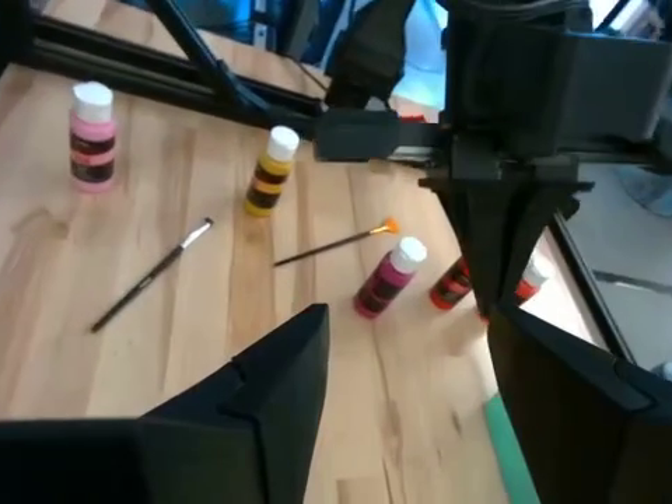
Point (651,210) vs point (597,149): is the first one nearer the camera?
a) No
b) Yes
a) No
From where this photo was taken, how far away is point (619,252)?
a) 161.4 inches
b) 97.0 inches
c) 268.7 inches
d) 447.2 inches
b) 97.0 inches
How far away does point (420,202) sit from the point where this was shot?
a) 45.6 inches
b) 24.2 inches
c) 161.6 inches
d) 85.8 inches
b) 24.2 inches
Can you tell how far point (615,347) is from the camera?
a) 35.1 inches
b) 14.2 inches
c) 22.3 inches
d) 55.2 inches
c) 22.3 inches
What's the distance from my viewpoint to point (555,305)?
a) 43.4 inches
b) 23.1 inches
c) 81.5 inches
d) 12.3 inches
b) 23.1 inches
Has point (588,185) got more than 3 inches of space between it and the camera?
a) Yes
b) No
a) Yes
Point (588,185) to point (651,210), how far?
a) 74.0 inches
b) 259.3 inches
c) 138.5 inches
c) 138.5 inches
